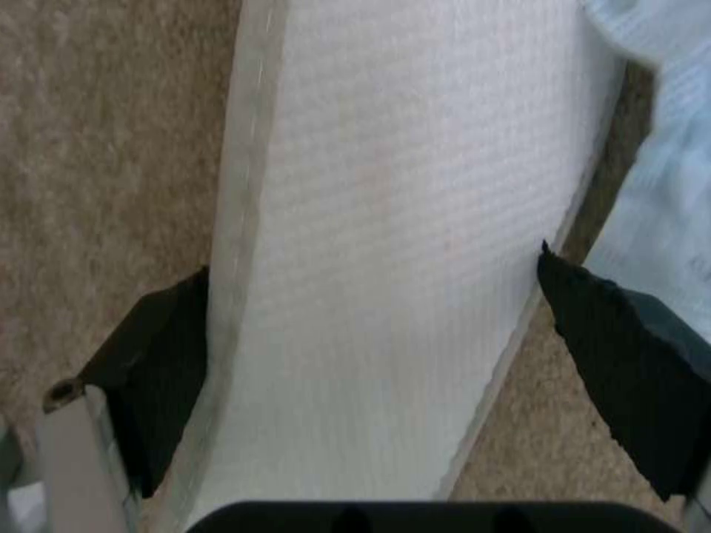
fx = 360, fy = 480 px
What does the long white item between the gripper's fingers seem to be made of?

It seems to be made of a soft, textured fabric.

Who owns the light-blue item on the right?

Can't tell from the photo.

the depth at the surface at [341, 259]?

Roughly 4 in

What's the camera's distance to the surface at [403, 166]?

Roughly 4 in

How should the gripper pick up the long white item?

Pinch it gently by its side edges.

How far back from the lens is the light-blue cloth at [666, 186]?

Roughly 4 in

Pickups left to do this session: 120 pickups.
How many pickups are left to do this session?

120 pickups

